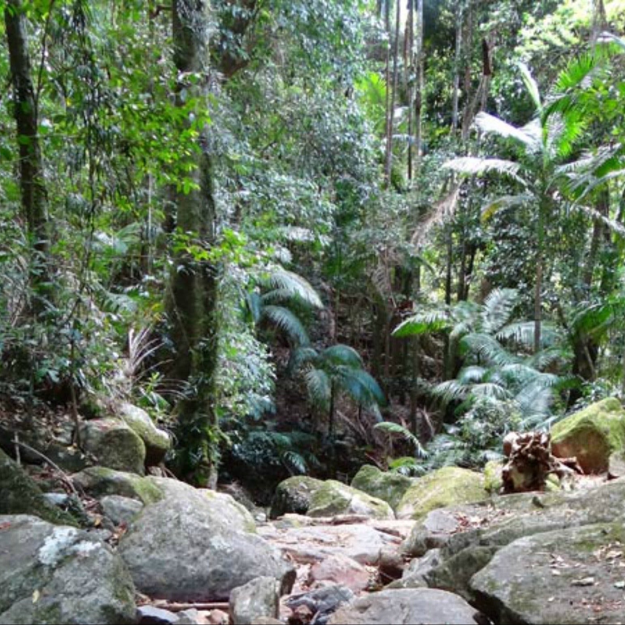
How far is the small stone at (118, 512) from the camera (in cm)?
500.0
